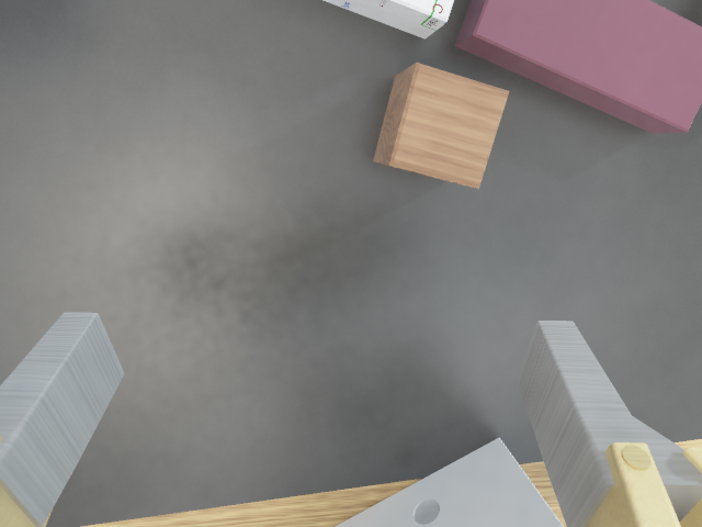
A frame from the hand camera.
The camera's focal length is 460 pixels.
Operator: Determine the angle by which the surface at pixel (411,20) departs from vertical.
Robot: 0°
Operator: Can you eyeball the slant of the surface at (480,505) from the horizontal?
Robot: 90°
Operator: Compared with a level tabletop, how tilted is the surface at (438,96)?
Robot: 0°
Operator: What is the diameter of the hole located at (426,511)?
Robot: 13 millimetres
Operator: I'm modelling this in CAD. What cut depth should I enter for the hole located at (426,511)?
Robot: 9 millimetres
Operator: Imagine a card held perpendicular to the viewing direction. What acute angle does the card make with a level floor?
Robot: 16°
